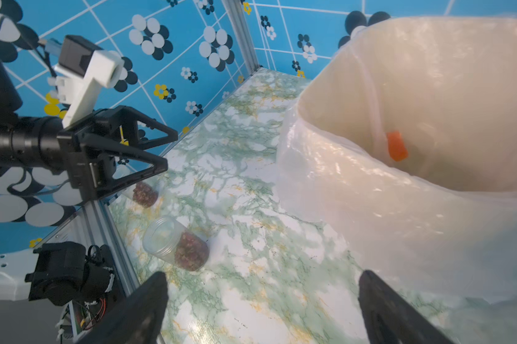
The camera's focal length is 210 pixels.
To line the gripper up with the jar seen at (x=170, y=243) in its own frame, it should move 152 millimeters to the left and 183 millimeters down.
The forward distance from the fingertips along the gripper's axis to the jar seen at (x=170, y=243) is 198 millimeters.
